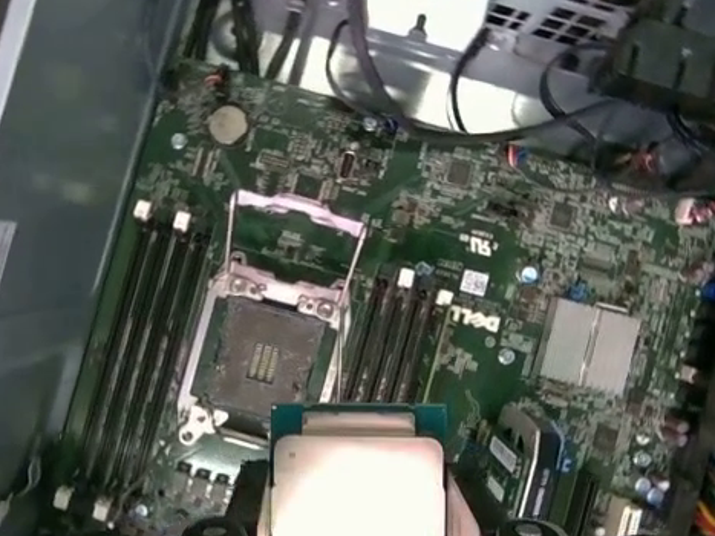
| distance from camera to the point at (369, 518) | 153mm. |
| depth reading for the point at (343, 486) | 152mm. |
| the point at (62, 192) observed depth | 235mm. |
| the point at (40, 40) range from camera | 173mm. |
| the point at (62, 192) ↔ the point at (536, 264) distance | 231mm. |
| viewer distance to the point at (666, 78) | 250mm. |
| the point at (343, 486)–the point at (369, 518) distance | 10mm. |
